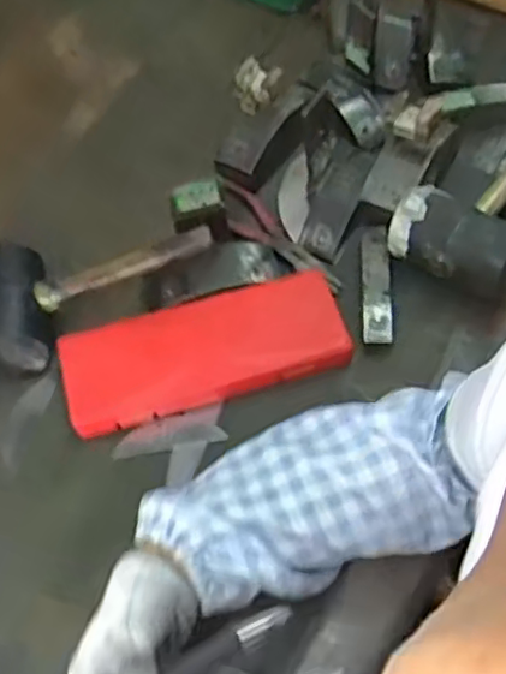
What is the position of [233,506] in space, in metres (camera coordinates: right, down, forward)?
(-0.013, 0.113, 0.516)

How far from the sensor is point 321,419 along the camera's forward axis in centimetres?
53.9

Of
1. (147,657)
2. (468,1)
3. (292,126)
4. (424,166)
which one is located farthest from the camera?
(468,1)

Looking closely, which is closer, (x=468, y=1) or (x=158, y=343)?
(x=158, y=343)

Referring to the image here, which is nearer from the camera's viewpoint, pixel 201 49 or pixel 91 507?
pixel 91 507

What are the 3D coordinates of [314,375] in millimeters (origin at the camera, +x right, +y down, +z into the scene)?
(56, 36, 711)

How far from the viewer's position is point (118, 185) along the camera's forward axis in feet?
2.65

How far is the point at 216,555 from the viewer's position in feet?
1.64

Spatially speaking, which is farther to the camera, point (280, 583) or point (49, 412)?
point (49, 412)

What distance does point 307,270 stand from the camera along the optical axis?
77.1 cm

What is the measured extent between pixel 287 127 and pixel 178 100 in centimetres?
12.3

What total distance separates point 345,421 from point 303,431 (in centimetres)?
3.7

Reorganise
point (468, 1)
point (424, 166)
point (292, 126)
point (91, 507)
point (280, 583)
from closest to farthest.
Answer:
point (280, 583) → point (91, 507) → point (424, 166) → point (292, 126) → point (468, 1)

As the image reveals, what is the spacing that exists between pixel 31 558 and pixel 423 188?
480 millimetres

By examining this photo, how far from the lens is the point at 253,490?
1.727 feet

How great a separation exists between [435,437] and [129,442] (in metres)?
0.29

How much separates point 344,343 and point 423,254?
0.380 feet

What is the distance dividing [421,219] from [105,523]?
1.297 feet

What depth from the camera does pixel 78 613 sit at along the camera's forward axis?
1.970 feet

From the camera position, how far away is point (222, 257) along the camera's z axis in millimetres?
763

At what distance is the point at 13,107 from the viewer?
1.00 m

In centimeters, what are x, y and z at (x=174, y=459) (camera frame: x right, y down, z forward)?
(-6.8, 10.8, 68.0)

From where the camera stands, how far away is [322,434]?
537 millimetres
